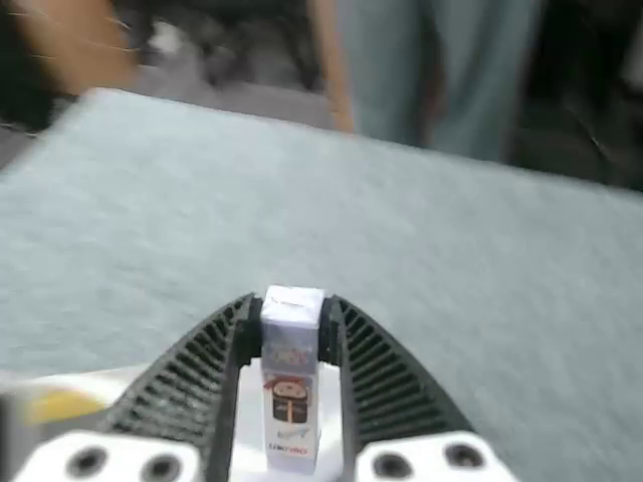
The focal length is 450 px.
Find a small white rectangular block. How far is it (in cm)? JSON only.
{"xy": [292, 397], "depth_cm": 13.9}
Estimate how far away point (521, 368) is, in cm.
36.7
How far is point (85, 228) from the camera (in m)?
0.55
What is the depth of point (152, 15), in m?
2.06
